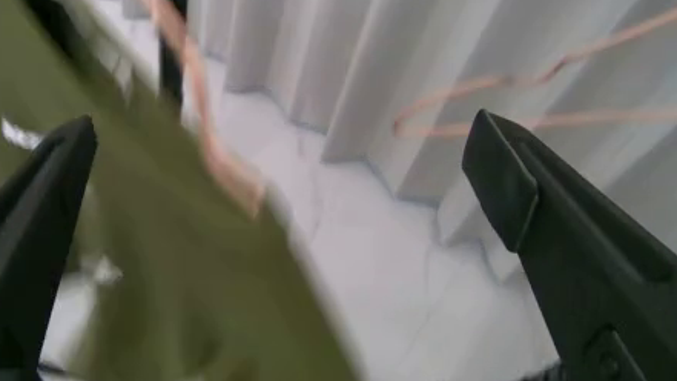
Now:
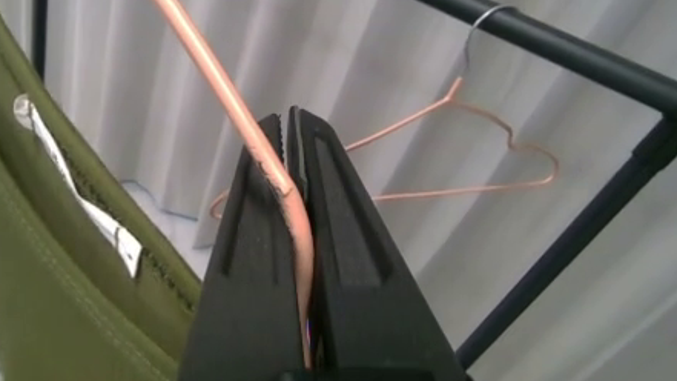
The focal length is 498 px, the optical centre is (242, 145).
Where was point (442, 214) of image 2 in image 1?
[627, 134]
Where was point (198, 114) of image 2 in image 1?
[335, 18]
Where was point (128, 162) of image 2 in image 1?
[258, 70]
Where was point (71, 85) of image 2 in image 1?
out of view
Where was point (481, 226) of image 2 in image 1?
out of view
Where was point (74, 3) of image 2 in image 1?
out of view
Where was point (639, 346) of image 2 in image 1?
out of view
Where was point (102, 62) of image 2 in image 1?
out of view
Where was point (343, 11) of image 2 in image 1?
out of view
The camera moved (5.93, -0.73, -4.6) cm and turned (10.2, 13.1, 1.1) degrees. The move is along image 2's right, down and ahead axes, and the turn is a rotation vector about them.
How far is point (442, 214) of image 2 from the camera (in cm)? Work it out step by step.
Same point in image 1: (627, 134)
Lens distortion: too large to triangulate
Estimated depth ≈ 114.9 cm
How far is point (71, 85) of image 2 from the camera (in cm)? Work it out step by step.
Same point in image 1: out of view, so can't triangulate
Estimated depth ≈ 166.4 cm
